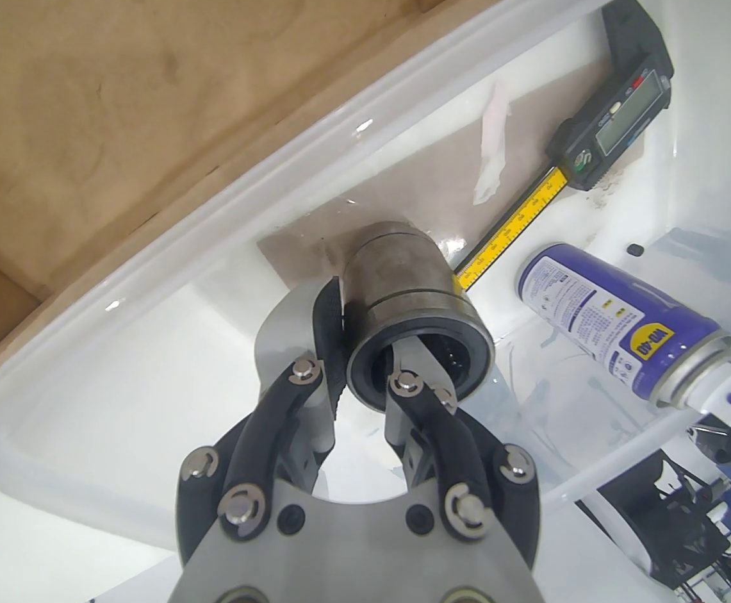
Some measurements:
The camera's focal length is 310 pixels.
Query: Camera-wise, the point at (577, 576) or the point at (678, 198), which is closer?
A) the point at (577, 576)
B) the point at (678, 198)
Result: B
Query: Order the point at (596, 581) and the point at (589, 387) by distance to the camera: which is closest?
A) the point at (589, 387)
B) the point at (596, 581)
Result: A
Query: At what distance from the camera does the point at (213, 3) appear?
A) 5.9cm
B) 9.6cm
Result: B
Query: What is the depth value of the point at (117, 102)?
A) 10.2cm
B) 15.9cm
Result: A
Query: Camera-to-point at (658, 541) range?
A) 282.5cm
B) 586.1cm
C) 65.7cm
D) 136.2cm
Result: D
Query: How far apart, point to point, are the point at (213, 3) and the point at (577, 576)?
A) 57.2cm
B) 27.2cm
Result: A
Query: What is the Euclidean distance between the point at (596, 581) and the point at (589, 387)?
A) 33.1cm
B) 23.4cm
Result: A
